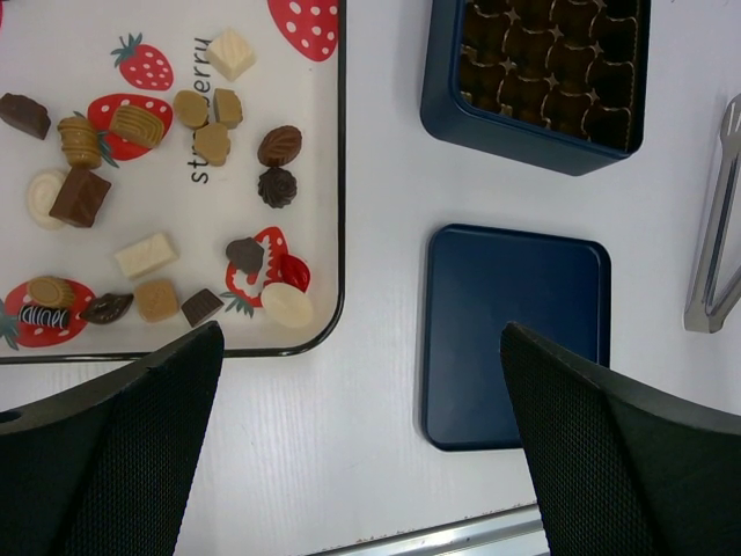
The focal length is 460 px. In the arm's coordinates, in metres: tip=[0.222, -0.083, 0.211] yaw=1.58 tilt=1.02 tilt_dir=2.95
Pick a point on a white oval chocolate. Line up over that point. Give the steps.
White oval chocolate: pixel (286, 304)
Where the gripper would land: (284, 334)
Offset right in the picture ~ -0.001 m
Offset up in the picture ~ 0.021 m
Picture right, in the arm's axes = (cos(yaw), sin(yaw)) = (cos(1.58), sin(1.58)) = (-0.009, 1.000)
Picture up, in the arm's axes = (-sin(yaw), cos(yaw)) = (-1.000, -0.009)
Move = offset right * picture right + offset up * picture up = -0.001 * (-0.009, 1.000) + 0.021 * (-1.000, -0.009) = (-0.021, -0.001) m
Target = tip + move = (0.222, -0.083) + (-0.021, -0.001) = (0.201, -0.084) m
Length of the move = sqrt((-0.021)**2 + (-0.001)**2) = 0.021 m
Lined up to begin with (within 0.02 m)? 0.021 >= 0.02, so no
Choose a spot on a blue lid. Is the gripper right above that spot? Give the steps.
Blue lid: pixel (492, 277)
Where the gripper would land: (284, 334)
Offset right in the picture ~ 0.179 m
Offset up in the picture ~ 0.048 m
Picture right, in the arm's axes = (cos(yaw), sin(yaw)) = (cos(1.58), sin(1.58)) = (-0.009, 1.000)
Picture up, in the arm's axes = (-sin(yaw), cos(yaw)) = (-1.000, -0.009)
Move = offset right * picture right + offset up * picture up = 0.179 * (-0.009, 1.000) + 0.048 * (-1.000, -0.009) = (-0.050, 0.179) m
Target = tip + move = (0.222, -0.083) + (-0.050, 0.179) = (0.172, 0.096) m
Length of the move = sqrt((-0.050)**2 + 0.179**2) = 0.186 m
Lined up (within 0.02 m)? 0.186 >= 0.02, so no
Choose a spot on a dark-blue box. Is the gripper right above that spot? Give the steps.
Dark-blue box: pixel (454, 118)
Where the gripper would land: (284, 334)
Offset right in the picture ~ 0.123 m
Offset up in the picture ~ 0.166 m
Picture right, in the arm's axes = (cos(yaw), sin(yaw)) = (cos(1.58), sin(1.58)) = (-0.009, 1.000)
Picture up, in the arm's axes = (-sin(yaw), cos(yaw)) = (-1.000, -0.009)
Move = offset right * picture right + offset up * picture up = 0.123 * (-0.009, 1.000) + 0.166 * (-1.000, -0.009) = (-0.167, 0.122) m
Target = tip + move = (0.222, -0.083) + (-0.167, 0.122) = (0.055, 0.039) m
Length of the move = sqrt((-0.167)**2 + 0.122**2) = 0.207 m
Lined up (within 0.02 m)? 0.207 >= 0.02, so no
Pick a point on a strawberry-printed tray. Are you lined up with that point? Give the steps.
Strawberry-printed tray: pixel (86, 58)
Where the gripper would land: (284, 334)
Offset right in the picture ~ -0.137 m
Offset up in the picture ~ 0.185 m
Picture right, in the arm's axes = (cos(yaw), sin(yaw)) = (cos(1.58), sin(1.58)) = (-0.009, 1.000)
Picture up, in the arm's axes = (-sin(yaw), cos(yaw)) = (-1.000, -0.009)
Move = offset right * picture right + offset up * picture up = -0.137 * (-0.009, 1.000) + 0.185 * (-1.000, -0.009) = (-0.184, -0.139) m
Target = tip + move = (0.222, -0.083) + (-0.184, -0.139) = (0.038, -0.222) m
Length of the move = sqrt((-0.184)**2 + (-0.139)**2) = 0.231 m
Lined up (within 0.02 m)? 0.231 >= 0.02, so no
